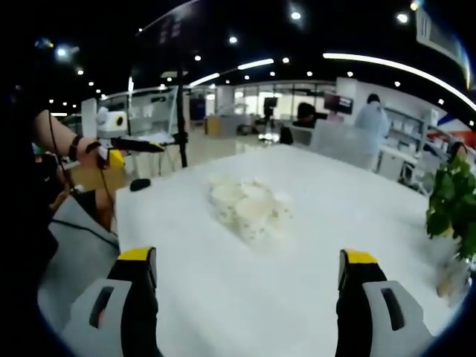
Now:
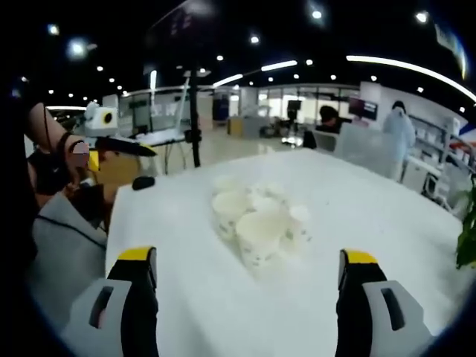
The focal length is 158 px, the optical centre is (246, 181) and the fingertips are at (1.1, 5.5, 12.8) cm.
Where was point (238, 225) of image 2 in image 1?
[237, 207]
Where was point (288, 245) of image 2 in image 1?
[274, 222]
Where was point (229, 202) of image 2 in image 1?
[226, 192]
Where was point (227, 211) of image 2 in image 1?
[226, 199]
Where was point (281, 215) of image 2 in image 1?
[267, 199]
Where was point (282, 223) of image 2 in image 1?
[269, 205]
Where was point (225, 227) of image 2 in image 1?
[225, 212]
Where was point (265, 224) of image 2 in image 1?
[256, 206]
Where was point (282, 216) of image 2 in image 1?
[268, 200]
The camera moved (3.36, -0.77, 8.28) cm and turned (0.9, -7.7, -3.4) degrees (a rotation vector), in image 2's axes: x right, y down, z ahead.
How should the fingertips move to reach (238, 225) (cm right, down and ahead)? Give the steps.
In image 1: (237, 207)
Lens distortion: small
Corrected for the turn = (237, 207) rotated by (-0.9, 7.7, 3.4) degrees = (257, 210)
Parallax in x = 257 - 238 = 19 px
Pixels from centre = 257 - 246 = 11 px
Depth = (focal length × move right - pixels from centre × move ahead) / parallax = (158 × 3.36 - 11 × 8.28) / 19 = (530.88 - 91.08) / 19 = 439.8 / 19 = 23.1 cm
Right of the camera ≈ -1.2 cm
Down from the camera ≈ 6.7 cm
From the fingertips = (right, down, depth) - fingertips = (-1.2, 6.7, 23.1) - (1.1, 5.5, 12.8) = (-2.3, 1.2, 10.3) cm
Would the fingertips close on that exact spot? no
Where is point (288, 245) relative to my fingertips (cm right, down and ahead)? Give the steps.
In image 1: (274, 222)
Lens distortion: too large to triangulate
Depth ≈ 26.9 cm
Right of the camera ≈ 7.9 cm
Down from the camera ≈ 12.0 cm
From the fingertips = (right, down, depth) - fingertips = (7.9, 12.0, 26.9) - (1.1, 5.5, 12.8) = (6.8, 6.5, 14.1) cm
Would the fingertips close on that exact spot? no
